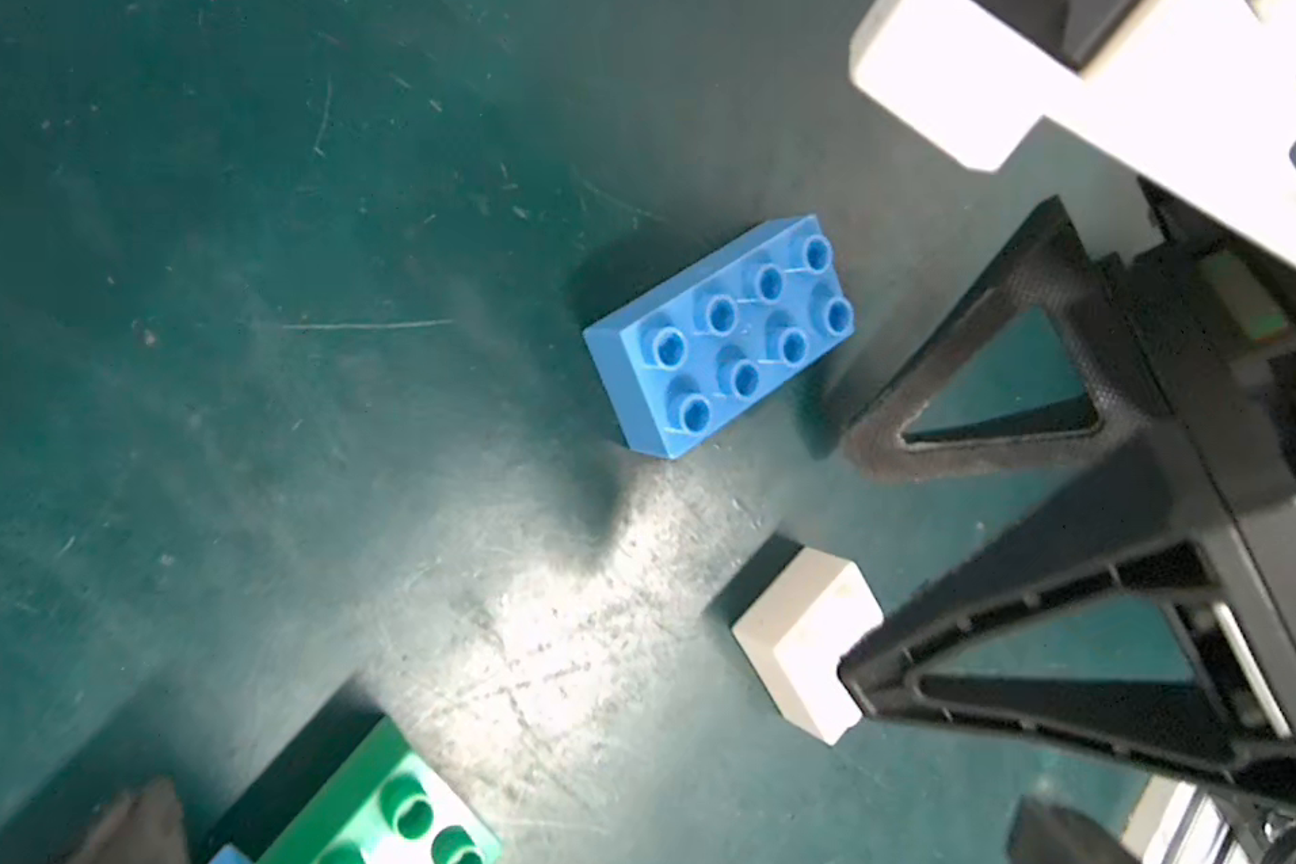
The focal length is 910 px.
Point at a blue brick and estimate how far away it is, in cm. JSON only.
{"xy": [750, 316], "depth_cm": 22.3}
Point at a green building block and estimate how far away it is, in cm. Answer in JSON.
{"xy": [380, 859], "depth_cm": 17.7}
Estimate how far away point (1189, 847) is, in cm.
34.8
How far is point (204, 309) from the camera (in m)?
0.181
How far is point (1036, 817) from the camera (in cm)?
9.0
